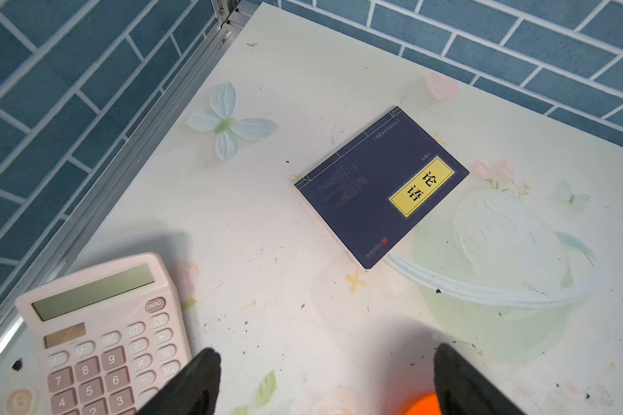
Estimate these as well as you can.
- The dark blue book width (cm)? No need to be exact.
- 13 centimeters
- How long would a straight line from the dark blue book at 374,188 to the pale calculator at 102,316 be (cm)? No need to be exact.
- 30 centimeters
